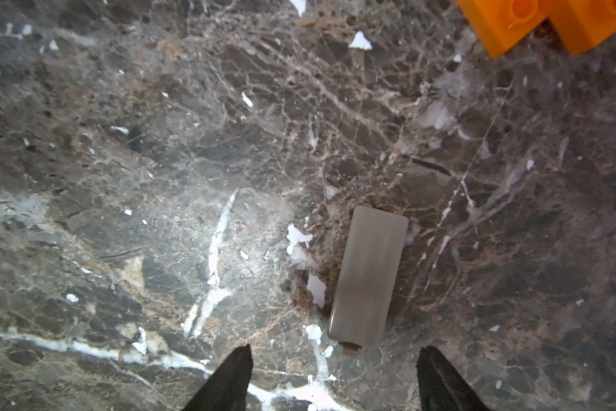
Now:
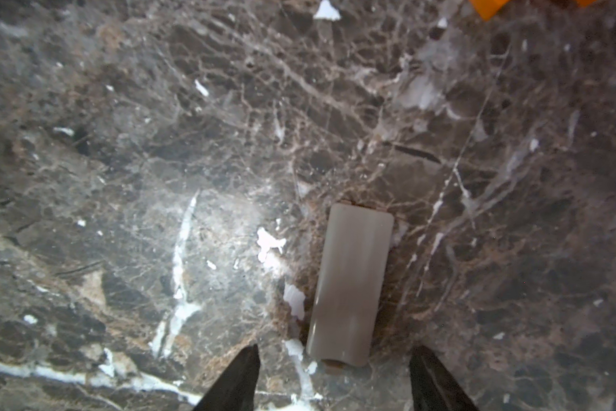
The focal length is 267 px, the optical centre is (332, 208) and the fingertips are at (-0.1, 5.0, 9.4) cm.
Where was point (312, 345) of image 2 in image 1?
[331, 329]
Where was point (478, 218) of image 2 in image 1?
[480, 225]
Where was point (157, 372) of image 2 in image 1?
[186, 351]
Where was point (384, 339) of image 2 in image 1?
[394, 327]
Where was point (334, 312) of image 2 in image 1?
[352, 302]
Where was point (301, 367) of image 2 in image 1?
[318, 350]
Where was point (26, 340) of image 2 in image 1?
[66, 317]
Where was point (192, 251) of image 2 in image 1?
[227, 241]
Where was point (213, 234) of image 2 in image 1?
[248, 228]
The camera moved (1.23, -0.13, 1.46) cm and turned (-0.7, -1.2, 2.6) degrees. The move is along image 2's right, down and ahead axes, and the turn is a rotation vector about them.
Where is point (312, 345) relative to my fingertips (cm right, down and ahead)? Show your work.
Same point in image 1: (331, 329)
Lens distortion: small
Corrected for the turn = (331, 329) rotated by (0.7, 1.2, -2.6) degrees = (342, 325)
Disparity in x = 342 − 312 = 30 px
Pixels from centre = 342 − 332 = 10 px
Depth = (focal length × move right − pixels from centre × move ahead) ÷ disparity = (267 × 1.23 − 10 × 1.46) ÷ 30 = (328.41 − 14.6) ÷ 30 = 313.81 ÷ 30 = 10.5 cm
Right of the camera ≈ -0.8 cm
Down from the camera ≈ 4.9 cm
From the fingertips = (right, down, depth) − fingertips = (-0.8, 4.9, 10.5) − (-0.1, 5.0, 9.4) = (-0.7, -0.1, 1.1) cm
If I closed now, would that point be between the fingertips? maybe
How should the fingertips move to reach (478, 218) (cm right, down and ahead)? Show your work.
Same point in image 1: (480, 225)
Lens distortion: small
Corrected for the turn = (480, 225) rotated by (0.7, 1.2, -2.6) degrees = (488, 215)
Disparity in x = 488 − 478 = 10 px
Pixels from centre = 488 − 332 = 156 px
Depth = (focal length × move right − pixels from centre × move ahead) ÷ disparity = (267 × 1.23 − 156 × 1.46) ÷ 10 = (328.41 − 227.76) ÷ 10 = 100.65 ÷ 10 = 10.1 cm
Right of the camera = (x − centre x) × depth ÷ focal length = (478 − 332) × 10.1 ÷ 267 = 5.5 cm
Down from the camera = (y − centre y) × depth ÷ focal length = (218 − 208) × 10.1 ÷ 267 = 0.4 cm
From the fingertips = (right, down, depth) − fingertips = (5.5, 0.4, 10.1) − (-0.1, 5.0, 9.4) = (5.6, -4.6, 0.7) cm
If I closed now, would that point be between the fingertips? no
